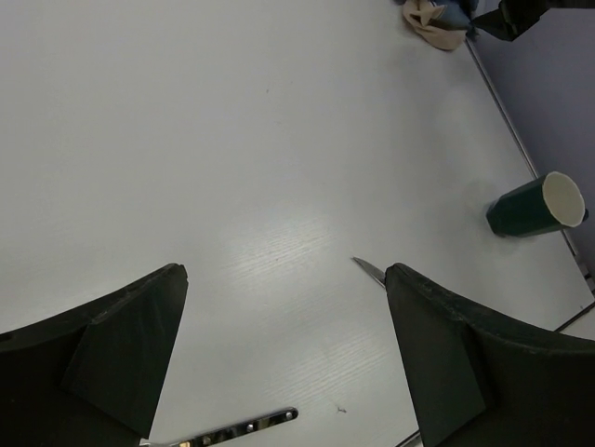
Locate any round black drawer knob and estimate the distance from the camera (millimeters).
No round black drawer knob in view, so I can't say.
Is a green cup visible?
Yes.
